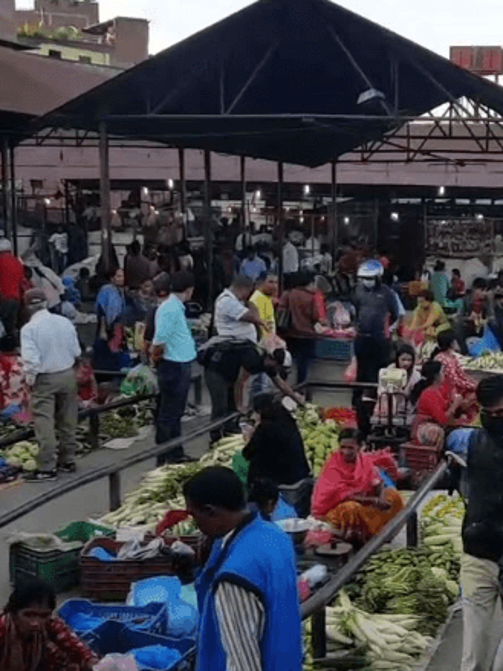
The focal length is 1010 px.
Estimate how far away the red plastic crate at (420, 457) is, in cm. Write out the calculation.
Edges: (398, 455), (441, 455)
True span ≈ 39.3 cm
Apparent span = 441 - 398 = 43 px
Depth = focal length × true span / apparent span = 1010 × 39.3 / 43 = 923.1 cm
